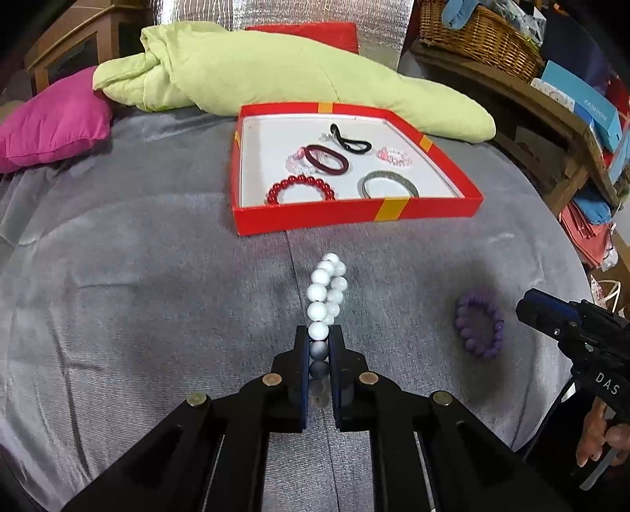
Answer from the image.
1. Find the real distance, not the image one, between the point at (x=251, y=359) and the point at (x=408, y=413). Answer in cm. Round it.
10 cm.
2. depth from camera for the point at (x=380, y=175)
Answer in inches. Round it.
10 in.
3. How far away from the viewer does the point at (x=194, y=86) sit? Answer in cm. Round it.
26 cm.
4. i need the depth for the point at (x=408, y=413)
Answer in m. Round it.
0.06 m.
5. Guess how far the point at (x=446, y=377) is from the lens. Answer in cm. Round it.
14 cm.
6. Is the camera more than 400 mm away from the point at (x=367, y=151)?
No.
